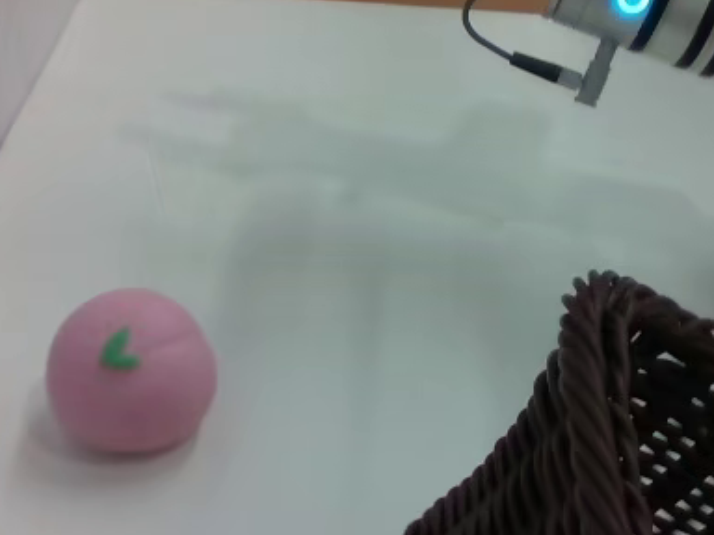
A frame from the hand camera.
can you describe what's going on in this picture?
a pink, round, peach-like object with a small green leaf mark sits on a white surface at the left. a dark brown woven basket is at the lower right, and part of a grey device with a glowing blue ring and a cable shows at the top right. soft shadows fall across the middle of the surface.
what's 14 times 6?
it's 84
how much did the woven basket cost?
can't tell that from the photo
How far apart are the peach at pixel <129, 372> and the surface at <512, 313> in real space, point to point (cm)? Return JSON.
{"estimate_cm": 21.3}
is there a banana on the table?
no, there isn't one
